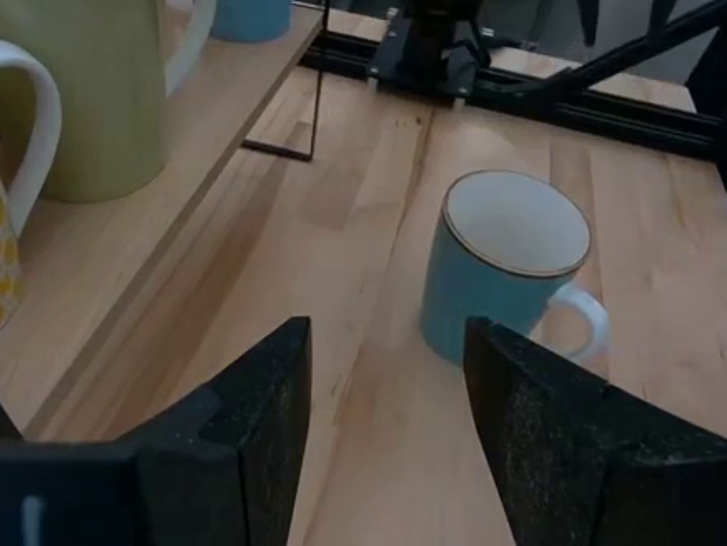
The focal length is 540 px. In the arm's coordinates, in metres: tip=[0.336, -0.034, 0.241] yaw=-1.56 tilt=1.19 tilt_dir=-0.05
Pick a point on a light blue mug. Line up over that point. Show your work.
Light blue mug: pixel (508, 272)
Spot straight below the gripper: below the image
Offset right in the image ≈ 0.103 m
Offset up in the image ≈ 0.159 m
Image right, in the arm's axes = (cos(yaw), sin(yaw)) = (cos(-1.56), sin(-1.56)) = (0.011, -1.000)
Image up, in the arm's axes = (-sin(yaw), cos(yaw)) = (1.000, 0.011)
Move = offset right · image right + offset up · image up = 0.103 · (0.011, -1.000) + 0.159 · (1.000, 0.011) = (0.160, -0.101) m
New position = tip + move = (0.336, -0.034) + (0.160, -0.101) = (0.496, -0.135) m
Distance to move = √(0.160² + (-0.101)²) = 0.189 m
Lined up to begin with (within 0.02 m)? 0.189 ≥ 0.02, so no
